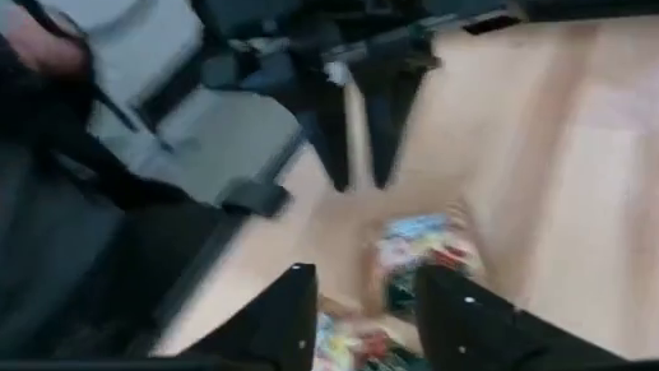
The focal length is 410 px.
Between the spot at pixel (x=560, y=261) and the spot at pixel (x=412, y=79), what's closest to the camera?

the spot at pixel (x=560, y=261)

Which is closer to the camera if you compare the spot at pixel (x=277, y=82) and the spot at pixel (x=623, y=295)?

the spot at pixel (x=623, y=295)

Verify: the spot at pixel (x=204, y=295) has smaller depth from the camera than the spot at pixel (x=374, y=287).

no

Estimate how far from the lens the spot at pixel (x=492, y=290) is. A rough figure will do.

0.20 m

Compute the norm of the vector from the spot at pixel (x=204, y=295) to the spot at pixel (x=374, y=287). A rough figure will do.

0.11 m

